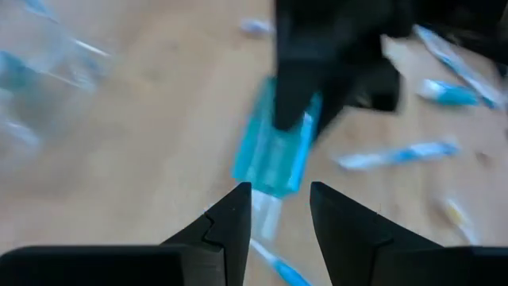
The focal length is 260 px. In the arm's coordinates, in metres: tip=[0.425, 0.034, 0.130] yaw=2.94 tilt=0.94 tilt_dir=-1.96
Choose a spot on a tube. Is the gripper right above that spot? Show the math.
Tube: at (278, 152)
Going straight down, the gripper lands at: (230, 249)
Error right in the picture ≈ 0.002 m
Error up in the picture ≈ 0.023 m
Picture right, in the arm's axes = (cos(yaw), sin(yaw)) = (cos(2.94), sin(2.94)) = (-0.980, 0.200)
Picture up, in the arm's axes = (-sin(yaw), cos(yaw)) = (-0.200, -0.980)
Move = error right * picture right + error up * picture up = 0.002 * (-0.980, 0.200) + 0.023 * (-0.200, -0.980) = (-0.007, -0.022) m
Goal = tip + move = (0.425, 0.034) + (-0.007, -0.022) = (0.418, 0.012) m
Distance to move = sqrt((-0.007)^2 + (-0.022)^2) = 0.023 m
Lined up (within 0.02 m)? 0.023 >= 0.02, so no
